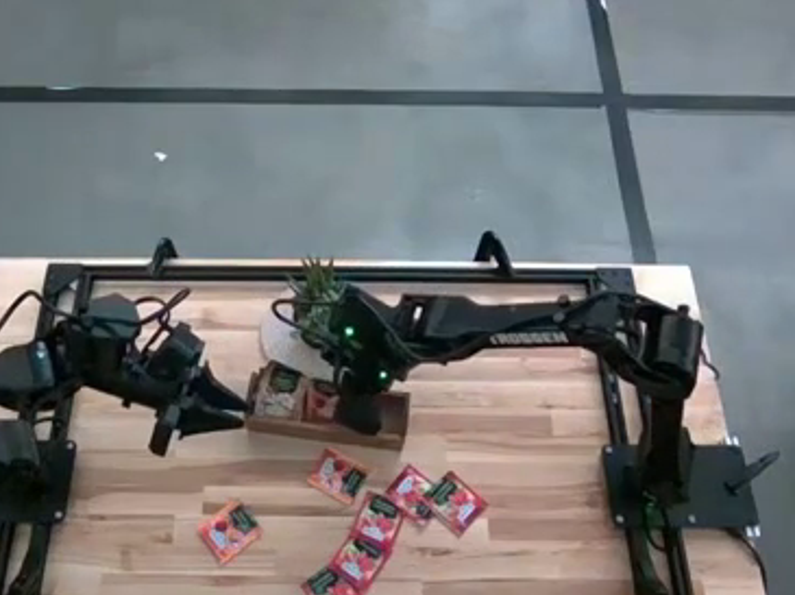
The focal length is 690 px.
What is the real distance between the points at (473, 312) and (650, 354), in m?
0.190
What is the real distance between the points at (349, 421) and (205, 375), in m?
0.198
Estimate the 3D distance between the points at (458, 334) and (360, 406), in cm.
19.4
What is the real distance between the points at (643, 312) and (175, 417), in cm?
52.0
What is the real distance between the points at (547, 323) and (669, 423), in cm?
21.8
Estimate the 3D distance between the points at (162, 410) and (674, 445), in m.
0.622
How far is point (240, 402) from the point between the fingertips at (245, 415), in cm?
1.9
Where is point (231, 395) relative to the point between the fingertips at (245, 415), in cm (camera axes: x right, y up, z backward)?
-1.7, 2.4, -0.5
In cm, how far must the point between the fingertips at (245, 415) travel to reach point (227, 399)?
3.1
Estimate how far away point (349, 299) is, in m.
0.859
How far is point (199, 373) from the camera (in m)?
0.874
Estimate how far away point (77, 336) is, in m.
0.752
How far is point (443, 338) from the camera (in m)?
0.796
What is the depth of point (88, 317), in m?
0.753
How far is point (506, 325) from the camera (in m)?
0.764
